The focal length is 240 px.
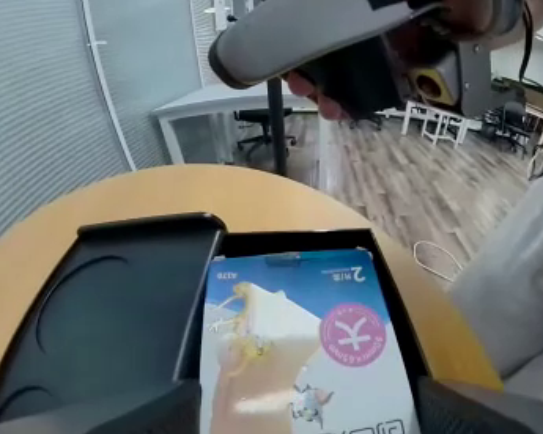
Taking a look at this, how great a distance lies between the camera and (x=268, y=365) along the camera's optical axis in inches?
3.19

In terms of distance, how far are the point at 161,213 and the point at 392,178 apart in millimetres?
1914

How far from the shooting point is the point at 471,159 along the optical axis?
213.2 centimetres

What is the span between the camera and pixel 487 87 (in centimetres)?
10.2

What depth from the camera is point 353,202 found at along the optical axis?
1.604 m

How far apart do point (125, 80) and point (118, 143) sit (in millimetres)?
330

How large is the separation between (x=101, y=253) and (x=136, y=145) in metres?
1.262

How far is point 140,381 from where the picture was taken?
10.2 centimetres

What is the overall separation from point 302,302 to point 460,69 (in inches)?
5.77

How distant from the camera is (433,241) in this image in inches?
46.88

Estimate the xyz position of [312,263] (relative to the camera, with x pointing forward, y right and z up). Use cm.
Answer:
(11.0, 1.9, -2.2)

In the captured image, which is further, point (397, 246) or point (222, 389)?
point (397, 246)

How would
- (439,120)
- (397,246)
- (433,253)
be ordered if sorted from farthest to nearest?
(439,120) → (433,253) → (397,246)

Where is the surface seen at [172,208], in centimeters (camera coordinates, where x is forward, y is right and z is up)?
(36.5, -15.3, 1.7)

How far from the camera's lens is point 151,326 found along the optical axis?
12.0 cm

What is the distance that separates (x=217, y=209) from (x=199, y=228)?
0.525ft

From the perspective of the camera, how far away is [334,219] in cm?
29.7

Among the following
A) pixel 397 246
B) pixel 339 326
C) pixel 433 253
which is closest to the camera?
pixel 339 326

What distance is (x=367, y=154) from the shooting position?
2261 mm

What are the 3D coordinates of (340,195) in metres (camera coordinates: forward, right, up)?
(1.683, 0.494, 0.164)

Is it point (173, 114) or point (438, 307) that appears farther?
point (173, 114)

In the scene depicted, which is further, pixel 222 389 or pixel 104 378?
pixel 104 378

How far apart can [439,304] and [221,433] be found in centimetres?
20.7
